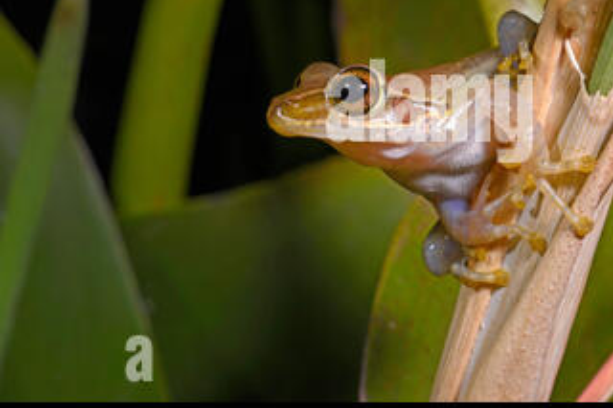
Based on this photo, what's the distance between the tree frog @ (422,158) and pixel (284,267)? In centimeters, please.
9.4 cm
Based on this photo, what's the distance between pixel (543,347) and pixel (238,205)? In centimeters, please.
10.2 cm
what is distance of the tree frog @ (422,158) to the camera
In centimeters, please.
18.5 cm
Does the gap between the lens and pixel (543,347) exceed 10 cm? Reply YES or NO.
YES
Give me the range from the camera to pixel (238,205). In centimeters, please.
27.1 cm
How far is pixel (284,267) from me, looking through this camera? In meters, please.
0.273 m
